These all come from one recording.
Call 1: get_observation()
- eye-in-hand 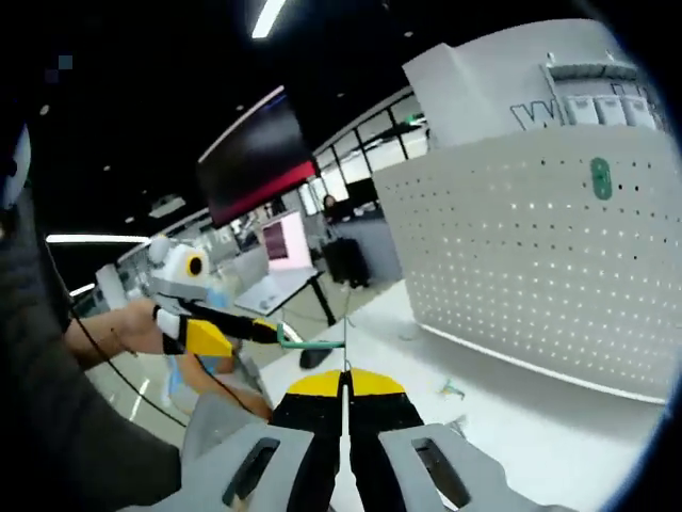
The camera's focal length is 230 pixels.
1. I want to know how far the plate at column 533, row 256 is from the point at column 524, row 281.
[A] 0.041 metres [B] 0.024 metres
[A]
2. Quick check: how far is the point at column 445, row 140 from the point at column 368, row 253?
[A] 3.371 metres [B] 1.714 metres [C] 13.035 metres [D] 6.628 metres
[B]
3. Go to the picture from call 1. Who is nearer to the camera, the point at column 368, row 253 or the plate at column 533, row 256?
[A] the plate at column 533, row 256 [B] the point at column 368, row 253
[A]
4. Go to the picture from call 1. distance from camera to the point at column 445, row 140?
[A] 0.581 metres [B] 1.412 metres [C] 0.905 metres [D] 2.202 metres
[D]
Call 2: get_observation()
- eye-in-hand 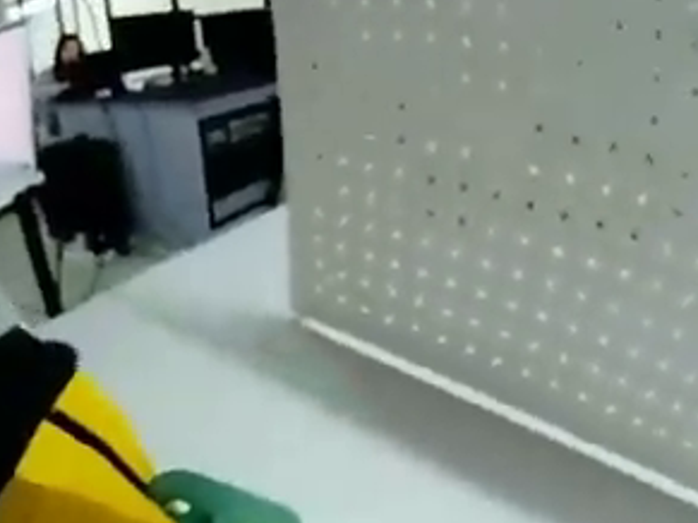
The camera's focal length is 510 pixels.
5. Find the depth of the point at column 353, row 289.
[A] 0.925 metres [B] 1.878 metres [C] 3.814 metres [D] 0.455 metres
[D]
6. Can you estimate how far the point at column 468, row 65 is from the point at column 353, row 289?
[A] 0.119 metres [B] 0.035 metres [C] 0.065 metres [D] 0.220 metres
[D]
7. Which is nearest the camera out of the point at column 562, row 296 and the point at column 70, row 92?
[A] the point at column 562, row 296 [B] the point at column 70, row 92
[A]
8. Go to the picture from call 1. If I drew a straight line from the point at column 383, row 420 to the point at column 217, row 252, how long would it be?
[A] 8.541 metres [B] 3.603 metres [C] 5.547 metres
[C]
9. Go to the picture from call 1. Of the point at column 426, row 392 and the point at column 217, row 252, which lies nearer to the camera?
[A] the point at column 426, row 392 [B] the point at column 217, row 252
[A]
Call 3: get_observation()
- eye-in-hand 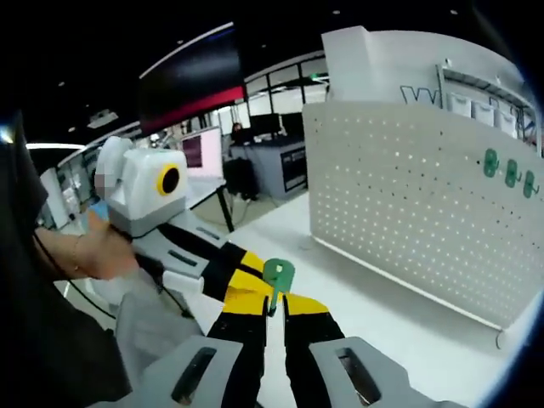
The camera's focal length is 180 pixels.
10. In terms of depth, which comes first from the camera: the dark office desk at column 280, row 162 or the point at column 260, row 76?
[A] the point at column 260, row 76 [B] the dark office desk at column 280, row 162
[B]
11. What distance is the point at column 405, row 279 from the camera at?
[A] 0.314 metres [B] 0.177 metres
[A]
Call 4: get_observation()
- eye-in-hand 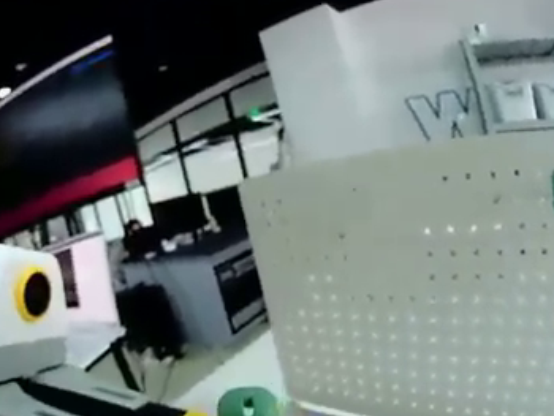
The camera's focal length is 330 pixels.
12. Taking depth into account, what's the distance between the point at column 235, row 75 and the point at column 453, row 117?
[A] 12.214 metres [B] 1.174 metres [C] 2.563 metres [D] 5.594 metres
[C]
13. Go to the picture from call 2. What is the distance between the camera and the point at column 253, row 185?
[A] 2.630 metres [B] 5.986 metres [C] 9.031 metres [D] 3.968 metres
[A]
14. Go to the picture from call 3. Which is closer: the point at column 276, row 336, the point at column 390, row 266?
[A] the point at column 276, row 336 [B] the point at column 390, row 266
[A]
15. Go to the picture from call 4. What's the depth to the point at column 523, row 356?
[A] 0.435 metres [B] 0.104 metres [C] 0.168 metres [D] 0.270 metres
[D]
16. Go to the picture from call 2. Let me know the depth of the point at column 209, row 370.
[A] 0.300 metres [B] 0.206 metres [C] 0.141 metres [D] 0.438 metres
[D]
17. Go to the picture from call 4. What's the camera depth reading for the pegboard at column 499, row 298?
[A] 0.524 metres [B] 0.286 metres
[B]
